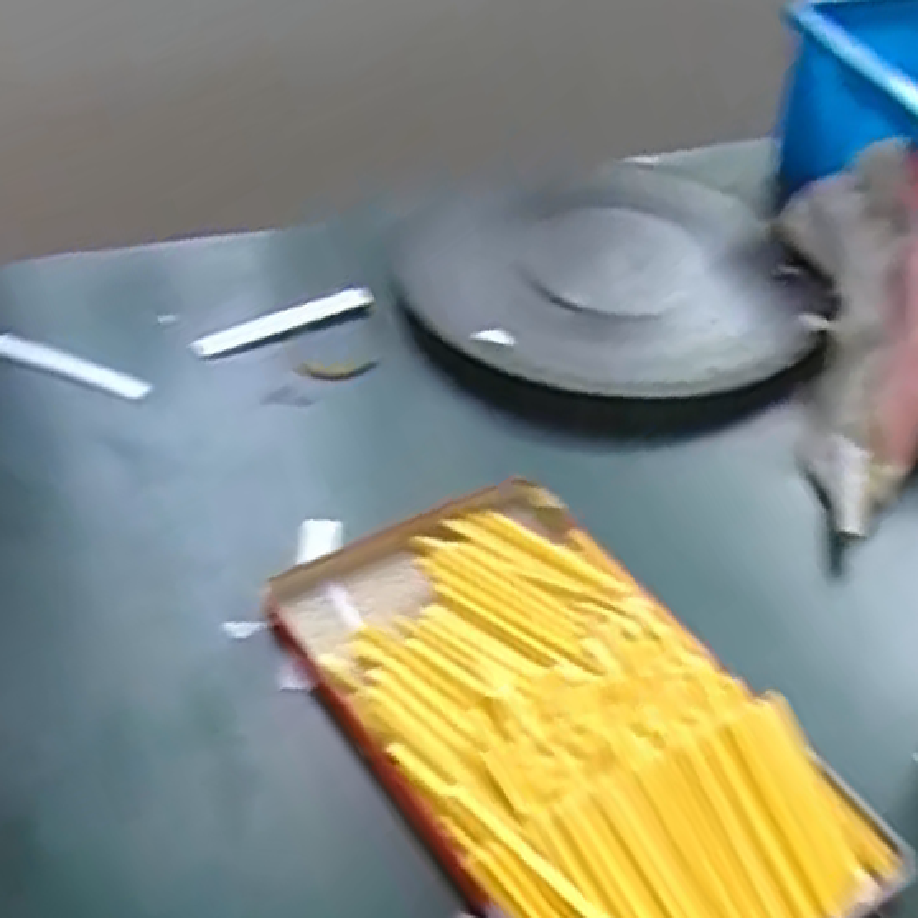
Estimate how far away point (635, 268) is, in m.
0.567
